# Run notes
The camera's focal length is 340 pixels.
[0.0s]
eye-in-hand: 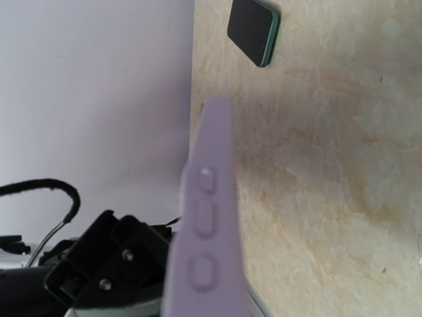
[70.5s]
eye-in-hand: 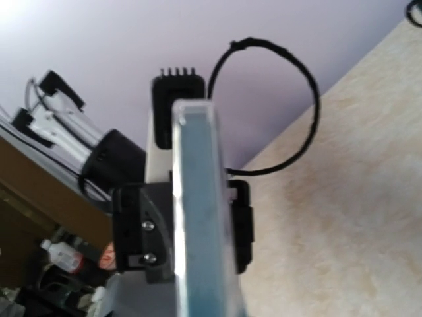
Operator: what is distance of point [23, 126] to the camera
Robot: ~15.7 inches
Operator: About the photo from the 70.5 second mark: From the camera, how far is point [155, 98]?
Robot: ~8.3 inches
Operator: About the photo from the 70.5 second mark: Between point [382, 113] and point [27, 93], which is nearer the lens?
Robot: Point [382, 113]
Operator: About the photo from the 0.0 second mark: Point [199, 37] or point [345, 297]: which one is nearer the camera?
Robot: Point [345, 297]
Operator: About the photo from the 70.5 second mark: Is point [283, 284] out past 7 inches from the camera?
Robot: Yes
